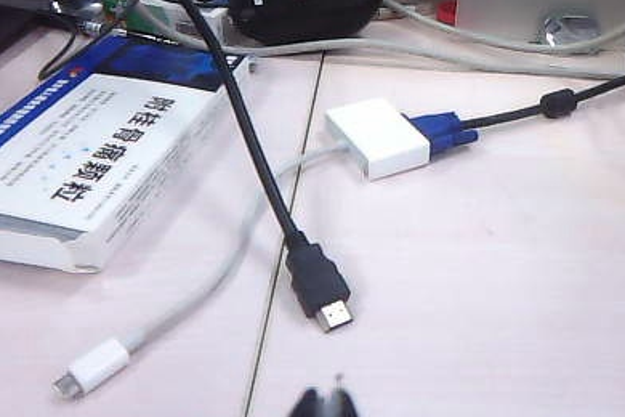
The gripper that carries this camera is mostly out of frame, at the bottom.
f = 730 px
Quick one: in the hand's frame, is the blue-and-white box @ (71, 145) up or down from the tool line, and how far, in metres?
0.101 metres down
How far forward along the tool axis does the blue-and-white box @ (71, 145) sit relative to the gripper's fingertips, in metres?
0.239 metres
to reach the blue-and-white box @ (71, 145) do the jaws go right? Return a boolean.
False
